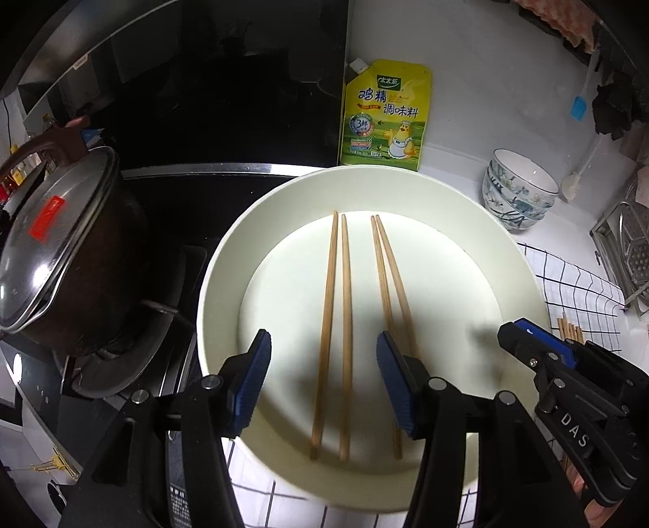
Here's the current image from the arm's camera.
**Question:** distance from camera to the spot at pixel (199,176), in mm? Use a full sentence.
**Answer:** The z-distance from the camera to the spot at pixel (199,176) is 346 millimeters.

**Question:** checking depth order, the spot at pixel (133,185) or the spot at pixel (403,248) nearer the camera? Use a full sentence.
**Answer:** Of the spot at pixel (133,185) and the spot at pixel (403,248), the one in front from the camera's view is the spot at pixel (403,248).

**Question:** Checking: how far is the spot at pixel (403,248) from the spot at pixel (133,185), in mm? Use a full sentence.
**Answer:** As the crow flies, the spot at pixel (403,248) to the spot at pixel (133,185) is 473 millimeters.

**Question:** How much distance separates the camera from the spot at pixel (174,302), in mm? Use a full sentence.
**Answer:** In camera coordinates, the spot at pixel (174,302) has a depth of 185 millimeters.

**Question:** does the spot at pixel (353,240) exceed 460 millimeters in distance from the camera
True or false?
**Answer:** False.

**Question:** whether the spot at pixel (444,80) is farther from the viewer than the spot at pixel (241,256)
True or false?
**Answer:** True.

